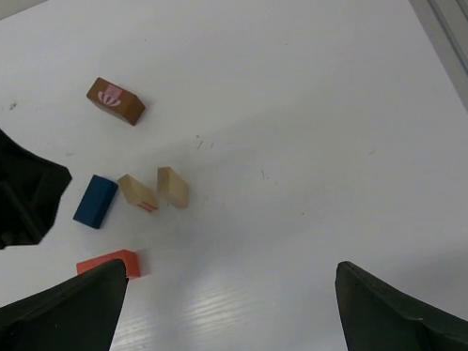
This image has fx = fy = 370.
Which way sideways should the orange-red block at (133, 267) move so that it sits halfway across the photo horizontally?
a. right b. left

a

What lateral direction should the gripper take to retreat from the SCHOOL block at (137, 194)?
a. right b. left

a

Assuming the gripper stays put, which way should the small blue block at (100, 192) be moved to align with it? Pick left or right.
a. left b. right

b

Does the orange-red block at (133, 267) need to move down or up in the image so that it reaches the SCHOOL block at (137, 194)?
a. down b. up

b

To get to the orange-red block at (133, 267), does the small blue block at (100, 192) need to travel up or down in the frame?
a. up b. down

b

